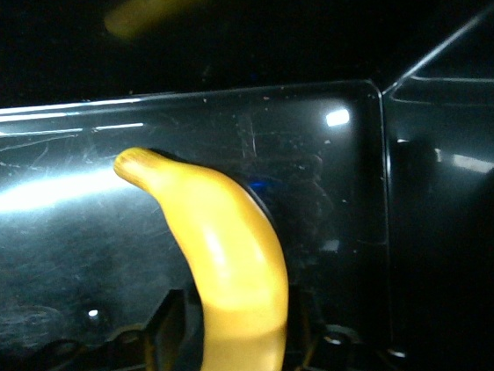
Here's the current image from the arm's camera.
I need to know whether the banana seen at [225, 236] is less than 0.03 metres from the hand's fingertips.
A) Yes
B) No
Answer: B
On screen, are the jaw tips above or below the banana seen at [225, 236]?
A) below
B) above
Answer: A
